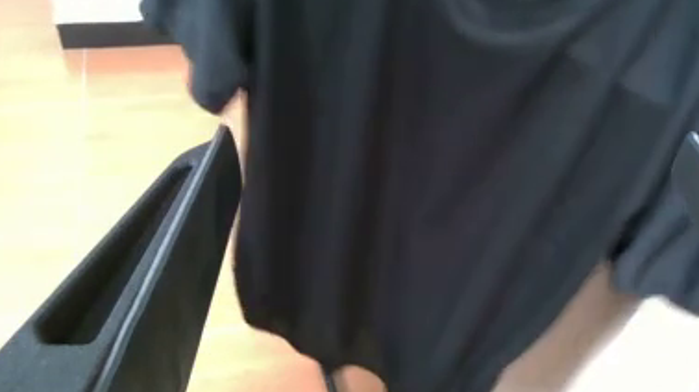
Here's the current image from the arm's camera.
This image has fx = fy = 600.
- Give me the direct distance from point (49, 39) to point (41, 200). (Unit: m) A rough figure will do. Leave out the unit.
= 0.67
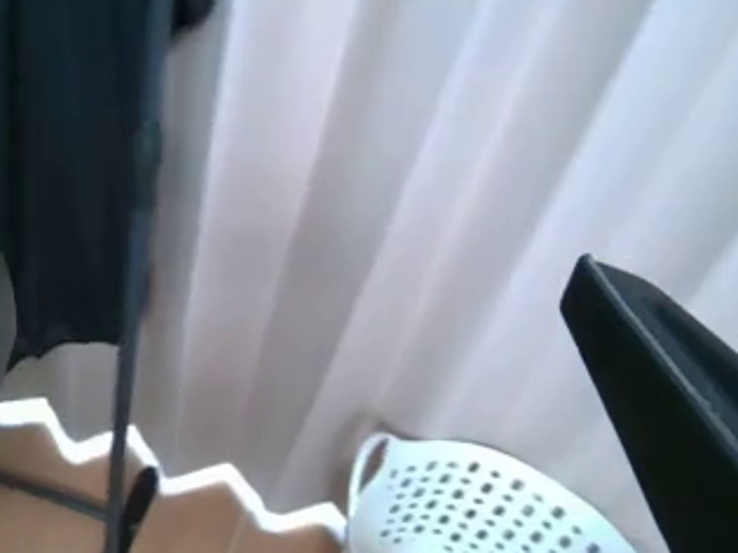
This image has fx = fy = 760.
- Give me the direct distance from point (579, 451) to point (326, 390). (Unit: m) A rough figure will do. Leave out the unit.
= 0.34
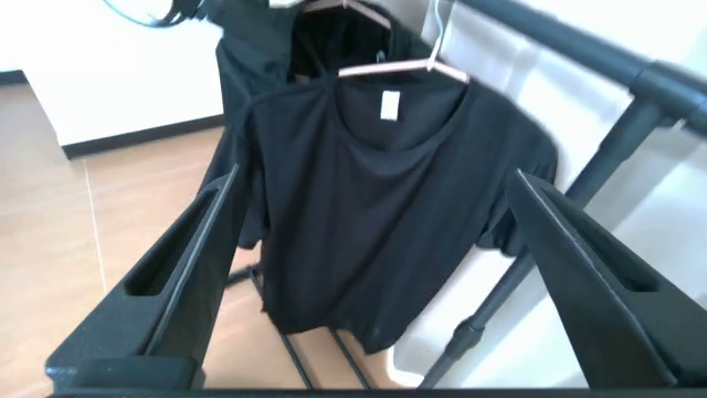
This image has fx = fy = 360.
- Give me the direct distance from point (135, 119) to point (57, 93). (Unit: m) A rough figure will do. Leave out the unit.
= 0.32
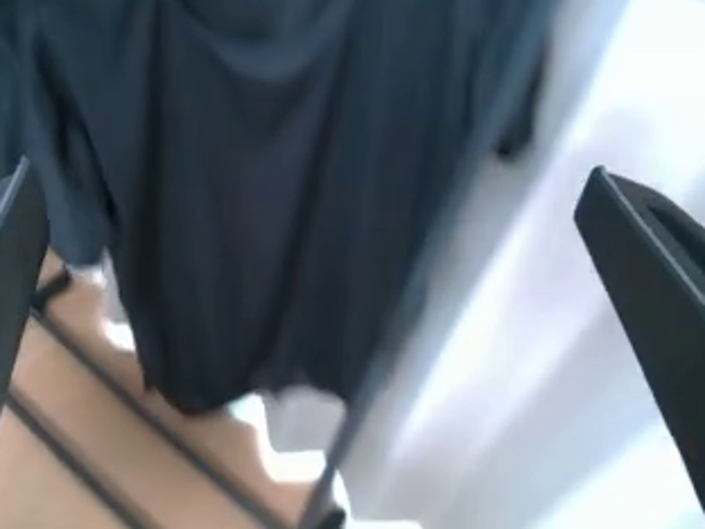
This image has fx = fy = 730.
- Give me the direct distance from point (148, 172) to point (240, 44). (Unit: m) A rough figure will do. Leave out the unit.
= 0.15
